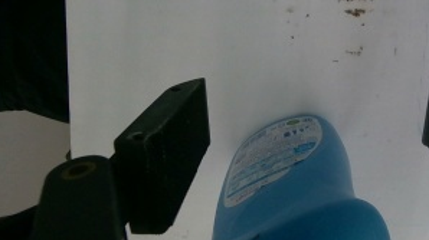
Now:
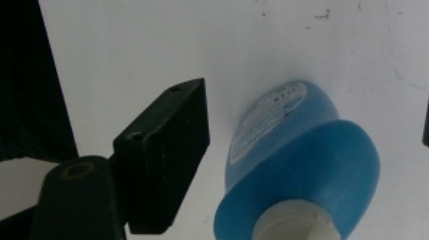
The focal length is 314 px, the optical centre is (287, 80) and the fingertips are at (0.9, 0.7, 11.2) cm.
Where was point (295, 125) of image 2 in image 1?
[304, 187]
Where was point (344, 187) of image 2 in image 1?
out of view
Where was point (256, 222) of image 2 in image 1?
out of view
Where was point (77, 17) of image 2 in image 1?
[98, 0]
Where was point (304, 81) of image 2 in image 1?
[319, 117]
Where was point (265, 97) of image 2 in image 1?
[275, 125]
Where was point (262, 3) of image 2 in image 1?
[293, 25]
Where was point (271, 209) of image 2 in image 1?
out of view
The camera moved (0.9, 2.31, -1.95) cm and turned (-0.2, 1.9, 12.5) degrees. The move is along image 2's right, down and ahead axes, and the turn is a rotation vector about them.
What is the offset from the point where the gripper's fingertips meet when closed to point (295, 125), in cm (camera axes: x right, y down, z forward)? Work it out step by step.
Match in image 1: (304, 187)
Lens distortion: small
Without the rotation = (304, 187) rotated by (0.2, -1.9, -12.5) degrees = (316, 180)
Parallax in y = 180 - 125 = 55 px
Pixels from centre = 180 - 80 = 100 px
Depth = (focal length · move down - pixels from centre · move ahead) / parallax = (314 · 2.31 - 100 · (-1.95)) / 55 = (725.34 - (-195)) / 55 = 920.34 / 55 = 16.7 cm
Right of the camera = (x - centre x) · depth / focal length = (295 - 287) · 16.7 / 314 = 0.4 cm
Down from the camera = (y - centre y) · depth / focal length = (125 - 80) · 16.7 / 314 = 2.4 cm
From the fingertips = (right, down, depth) - fingertips = (0.4, 2.4, 16.7) - (0.9, 0.7, 11.2) = (-0.5, 1.7, 5.5) cm
Would the fingertips close on that exact spot? no
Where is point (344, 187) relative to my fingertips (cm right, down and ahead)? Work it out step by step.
Match in image 1: out of view, so can't triangulate
Depth ≈ 13.5 cm
Right of the camera = (x - centre x) · depth / focal length = (344 - 287) · 13.5 / 314 = 2.5 cm
Down from the camera = (y - centre y) · depth / focal length = (187 - 80) · 13.5 / 314 = 4.6 cm
From the fingertips = (right, down, depth) - fingertips = (2.5, 4.6, 13.5) - (0.9, 0.7, 11.2) = (1.6, 3.9, 2.3) cm
Would the fingertips close on that exact spot? no
